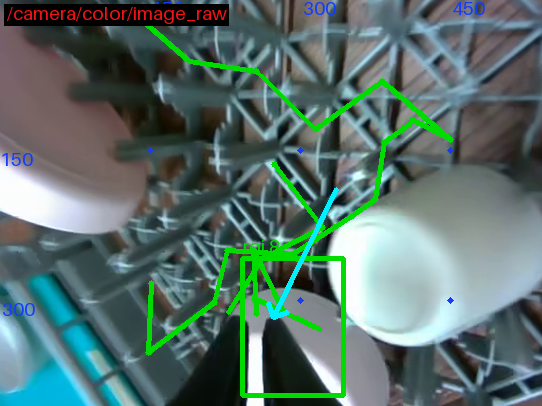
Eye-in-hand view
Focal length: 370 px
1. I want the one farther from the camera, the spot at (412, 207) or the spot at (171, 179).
the spot at (171, 179)
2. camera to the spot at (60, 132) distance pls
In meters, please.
0.205 meters
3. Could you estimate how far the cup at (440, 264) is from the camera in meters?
0.152 meters
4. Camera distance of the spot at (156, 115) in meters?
0.309 meters
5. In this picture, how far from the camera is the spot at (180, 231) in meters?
0.304 meters
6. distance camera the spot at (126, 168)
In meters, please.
0.242 meters
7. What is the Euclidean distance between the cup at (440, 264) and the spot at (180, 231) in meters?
0.208 meters
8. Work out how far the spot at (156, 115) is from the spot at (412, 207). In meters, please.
0.228 meters
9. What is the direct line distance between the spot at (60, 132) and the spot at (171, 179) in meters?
0.122 meters
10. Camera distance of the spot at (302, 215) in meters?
0.250 meters
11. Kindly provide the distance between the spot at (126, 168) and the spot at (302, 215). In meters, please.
0.121 meters
